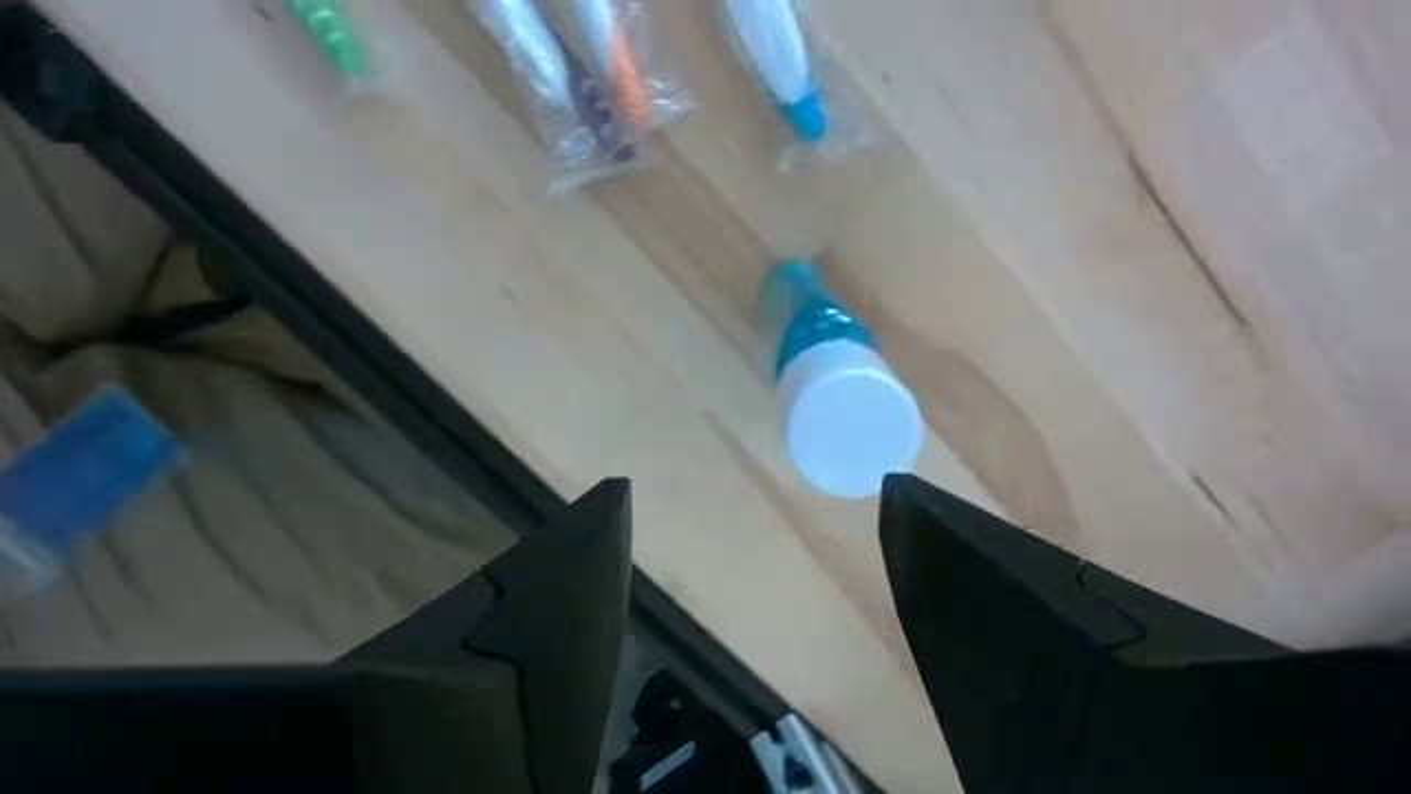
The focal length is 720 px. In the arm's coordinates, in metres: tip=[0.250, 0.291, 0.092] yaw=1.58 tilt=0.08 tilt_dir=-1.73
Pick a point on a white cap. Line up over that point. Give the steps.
White cap: pixel (854, 428)
Spot straight below the gripper: (768, 325)
Offset right in the picture ≈ 0.014 m
Offset up in the picture ≈ 0.006 m, after correcting for the viewing angle (in raw pixels, the point is below the landing spot)
Picture right, in the arm's axes = (cos(yaw), sin(yaw)) = (cos(1.58), sin(1.58)) = (-0.009, 1.000)
Picture up, in the arm's axes = (-sin(yaw), cos(yaw)) = (-1.000, -0.009)
Move = offset right × picture right + offset up × picture up = 0.014 × (-0.009, 1.000) + 0.006 × (-1.000, -0.009) = (-0.006, 0.014) m
New position = tip + move = (0.250, 0.291) + (-0.006, 0.014) = (0.244, 0.305) m
Distance to move = √((-0.006)² + 0.014²) = 0.015 m
Lined up before moving (within 0.02 m)? 0.015 < 0.02, so yes
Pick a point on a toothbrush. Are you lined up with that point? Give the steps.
Toothbrush: pixel (781, 73)
Spot straight below the gripper: (768, 325)
Offset right in the picture ≈ 0.001 m
Offset up in the picture ≈ 0.068 m
Picture right, in the arm's axes = (cos(yaw), sin(yaw)) = (cos(1.58), sin(1.58)) = (-0.009, 1.000)
Picture up, in the arm's axes = (-sin(yaw), cos(yaw)) = (-1.000, -0.009)
Move = offset right × picture right + offset up × picture up = 0.001 × (-0.009, 1.000) + 0.068 × (-1.000, -0.009) = (-0.068, 0.000) m
New position = tip + move = (0.250, 0.291) + (-0.068, 0.000) = (0.182, 0.291) m
Distance to move = √((-0.068)² + 0.000²) = 0.068 m
Lined up (within 0.02 m)? 0.068 ≥ 0.02, so no
